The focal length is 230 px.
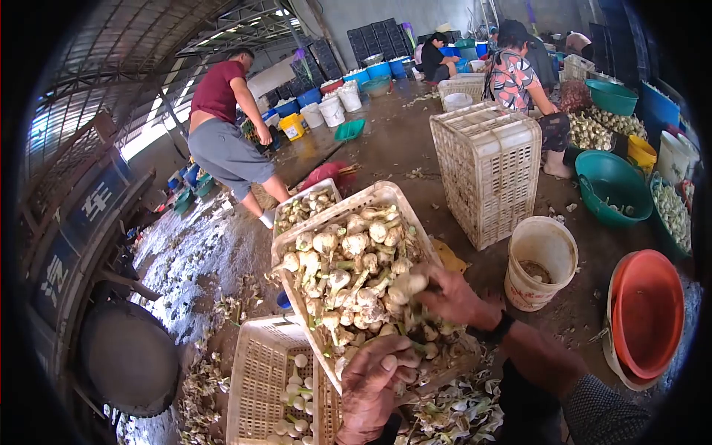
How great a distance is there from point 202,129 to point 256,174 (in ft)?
1.60

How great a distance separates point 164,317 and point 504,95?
3.28m

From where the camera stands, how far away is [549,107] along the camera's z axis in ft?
2.53

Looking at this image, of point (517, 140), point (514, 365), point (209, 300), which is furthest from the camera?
point (209, 300)

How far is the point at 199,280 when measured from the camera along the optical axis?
167.3 centimetres

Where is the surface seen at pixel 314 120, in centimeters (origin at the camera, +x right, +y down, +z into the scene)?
(-89.7, -202.0, 380.7)

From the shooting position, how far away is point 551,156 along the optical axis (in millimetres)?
932

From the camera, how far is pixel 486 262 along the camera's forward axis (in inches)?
34.15

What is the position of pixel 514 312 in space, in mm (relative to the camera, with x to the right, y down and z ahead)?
(580, 315, 686)

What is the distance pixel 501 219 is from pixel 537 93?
718mm

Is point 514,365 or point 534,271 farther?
point 534,271

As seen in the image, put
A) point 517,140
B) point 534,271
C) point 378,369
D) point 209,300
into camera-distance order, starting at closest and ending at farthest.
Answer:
point 378,369
point 517,140
point 534,271
point 209,300

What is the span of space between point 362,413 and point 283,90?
8617 millimetres

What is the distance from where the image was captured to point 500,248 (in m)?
0.87

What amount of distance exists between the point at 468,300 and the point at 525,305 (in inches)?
20.80

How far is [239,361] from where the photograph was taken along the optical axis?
62.6 centimetres

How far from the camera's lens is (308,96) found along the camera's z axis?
5.67 meters

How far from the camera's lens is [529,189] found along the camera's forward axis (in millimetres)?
712

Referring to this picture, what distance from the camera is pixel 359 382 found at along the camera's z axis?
226 millimetres

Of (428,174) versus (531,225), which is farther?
(428,174)

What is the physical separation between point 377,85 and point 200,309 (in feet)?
14.95

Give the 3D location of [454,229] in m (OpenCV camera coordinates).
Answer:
(0.452, -0.004, 1.066)

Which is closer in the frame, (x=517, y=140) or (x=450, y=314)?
(x=450, y=314)
